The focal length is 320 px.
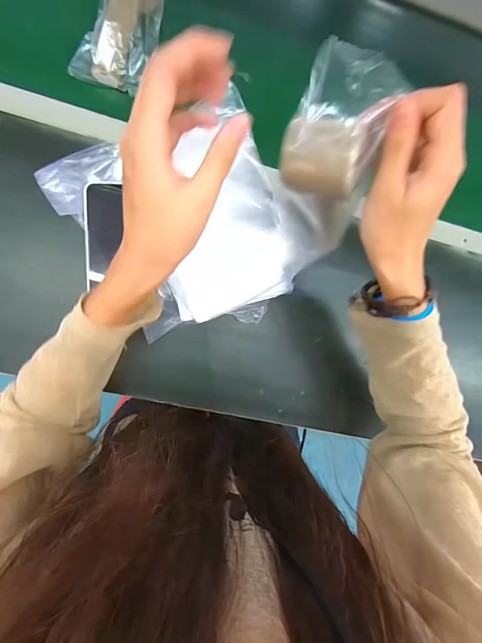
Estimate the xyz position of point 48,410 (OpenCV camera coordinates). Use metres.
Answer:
(-0.171, 0.079, 0.280)

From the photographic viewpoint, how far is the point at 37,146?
389 millimetres

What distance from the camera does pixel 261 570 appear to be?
21.7 cm

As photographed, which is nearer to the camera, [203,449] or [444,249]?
[203,449]

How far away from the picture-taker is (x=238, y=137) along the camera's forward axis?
20.2cm

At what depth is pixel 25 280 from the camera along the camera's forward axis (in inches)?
15.99

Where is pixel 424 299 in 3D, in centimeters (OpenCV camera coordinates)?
(16.0, -1.9, 27.5)

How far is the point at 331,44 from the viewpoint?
20.2 centimetres

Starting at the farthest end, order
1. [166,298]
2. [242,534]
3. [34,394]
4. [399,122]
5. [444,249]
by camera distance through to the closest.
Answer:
[444,249]
[166,298]
[34,394]
[242,534]
[399,122]

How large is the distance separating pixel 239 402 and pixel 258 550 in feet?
0.67

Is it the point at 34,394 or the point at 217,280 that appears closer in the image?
the point at 34,394

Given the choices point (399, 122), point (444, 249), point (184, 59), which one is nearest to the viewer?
point (184, 59)

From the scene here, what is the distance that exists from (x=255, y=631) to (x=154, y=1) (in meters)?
0.60

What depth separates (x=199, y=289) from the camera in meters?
0.41

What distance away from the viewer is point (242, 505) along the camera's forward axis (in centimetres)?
27.7

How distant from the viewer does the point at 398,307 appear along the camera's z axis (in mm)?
276

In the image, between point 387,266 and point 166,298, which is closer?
point 387,266

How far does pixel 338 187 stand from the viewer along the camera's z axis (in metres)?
0.24

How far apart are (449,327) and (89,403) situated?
493mm

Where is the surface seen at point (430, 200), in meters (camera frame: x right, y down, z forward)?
(0.135, -0.086, 0.224)

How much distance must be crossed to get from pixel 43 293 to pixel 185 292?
186mm

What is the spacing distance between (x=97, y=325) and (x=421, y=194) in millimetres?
258

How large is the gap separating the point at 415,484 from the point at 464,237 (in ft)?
1.22
